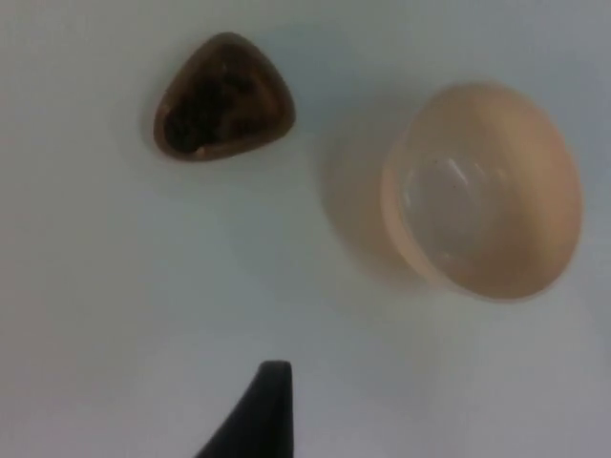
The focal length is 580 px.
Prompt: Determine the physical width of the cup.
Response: Around 9.0 centimetres

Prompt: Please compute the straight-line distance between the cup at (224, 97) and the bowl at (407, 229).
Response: Around 14.2 centimetres

